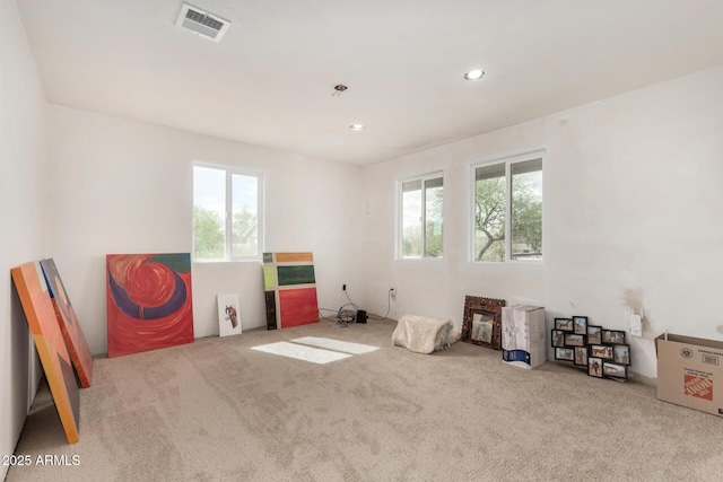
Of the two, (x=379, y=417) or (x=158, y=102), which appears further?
(x=158, y=102)

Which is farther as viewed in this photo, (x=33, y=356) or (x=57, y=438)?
(x=33, y=356)

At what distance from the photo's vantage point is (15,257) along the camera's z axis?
82.2 inches

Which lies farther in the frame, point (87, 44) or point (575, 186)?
point (575, 186)

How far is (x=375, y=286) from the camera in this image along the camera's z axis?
5781 mm

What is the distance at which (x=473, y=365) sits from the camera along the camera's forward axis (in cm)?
342

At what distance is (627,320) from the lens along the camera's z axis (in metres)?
3.10

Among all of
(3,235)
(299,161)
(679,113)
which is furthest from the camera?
(299,161)

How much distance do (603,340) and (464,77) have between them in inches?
105

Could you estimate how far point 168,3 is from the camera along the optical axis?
201 centimetres

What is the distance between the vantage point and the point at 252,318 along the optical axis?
15.9 feet

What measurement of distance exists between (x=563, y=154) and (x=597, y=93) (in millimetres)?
618

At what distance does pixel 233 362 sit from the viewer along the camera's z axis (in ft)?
11.2

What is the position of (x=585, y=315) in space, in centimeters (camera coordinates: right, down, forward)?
(220, 73, 338)

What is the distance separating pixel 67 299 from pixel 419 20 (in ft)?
12.5

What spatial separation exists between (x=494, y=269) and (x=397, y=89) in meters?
2.37

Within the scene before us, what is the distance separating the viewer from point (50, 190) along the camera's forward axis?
3.46m

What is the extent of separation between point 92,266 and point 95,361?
0.99 metres

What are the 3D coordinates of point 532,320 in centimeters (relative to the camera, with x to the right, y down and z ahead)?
(170, 78, 340)

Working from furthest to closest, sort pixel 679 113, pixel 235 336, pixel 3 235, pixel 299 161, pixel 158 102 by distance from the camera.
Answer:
pixel 299 161 → pixel 235 336 → pixel 158 102 → pixel 679 113 → pixel 3 235

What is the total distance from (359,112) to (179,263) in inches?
109

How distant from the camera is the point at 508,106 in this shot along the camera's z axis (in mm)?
3424

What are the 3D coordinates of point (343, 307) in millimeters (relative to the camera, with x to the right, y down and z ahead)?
(-296, 1125, 5801)
